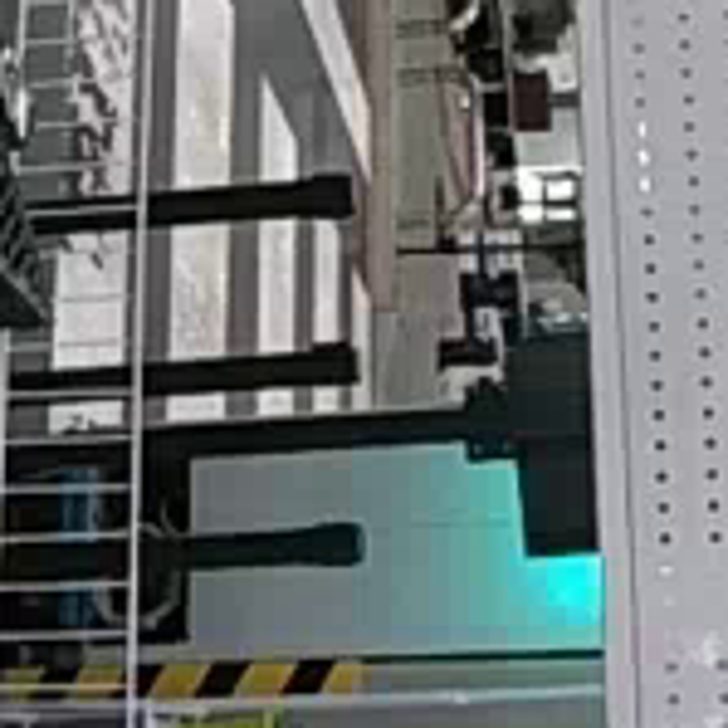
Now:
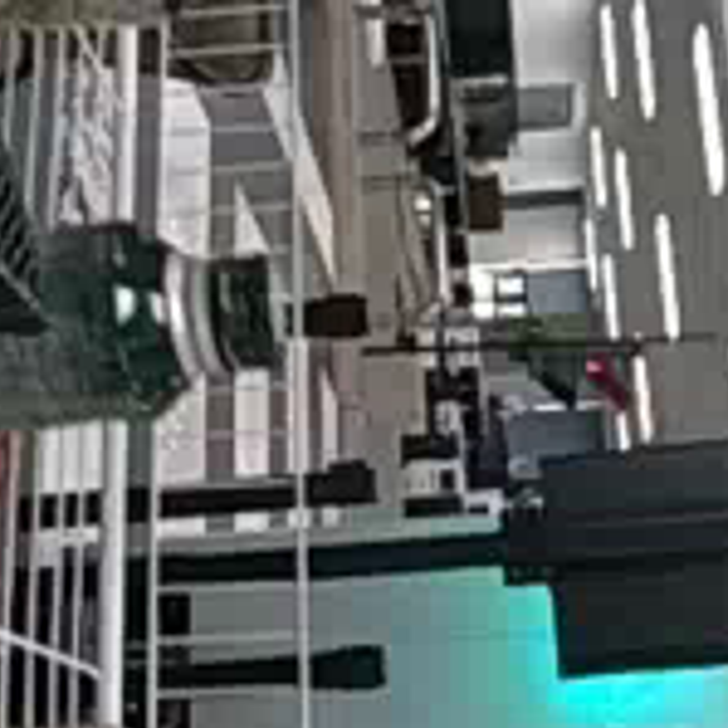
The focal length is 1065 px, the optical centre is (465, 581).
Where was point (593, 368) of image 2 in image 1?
hidden
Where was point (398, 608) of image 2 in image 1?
[392, 494]
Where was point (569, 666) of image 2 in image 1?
[533, 545]
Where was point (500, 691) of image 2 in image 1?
[480, 574]
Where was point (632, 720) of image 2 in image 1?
hidden
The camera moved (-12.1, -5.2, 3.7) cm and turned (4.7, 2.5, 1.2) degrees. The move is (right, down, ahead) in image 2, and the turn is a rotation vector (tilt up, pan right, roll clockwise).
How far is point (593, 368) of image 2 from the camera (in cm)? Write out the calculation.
Same point in image 1: hidden, so can't triangulate
Depth by eye ≈ 721.4 cm
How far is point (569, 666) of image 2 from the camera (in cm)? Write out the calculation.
Same point in image 1: (533, 545)
Lens distortion: small
Corrected for the turn = (533, 545) rotated by (-4.7, -2.5, -1.2) degrees = (487, 631)
Shift in x = 487 - 569 = -82 px
Pixels from centre = 487 - 465 = 22 px
Depth = (focal length × move right - pixels from centre × move ahead) / shift = (1065 × (-12.1) - 22 × 3.7) / (-82) = (-12886.5 - 81.4) / (-82) = -12967.9 / (-82) = 158.1 cm
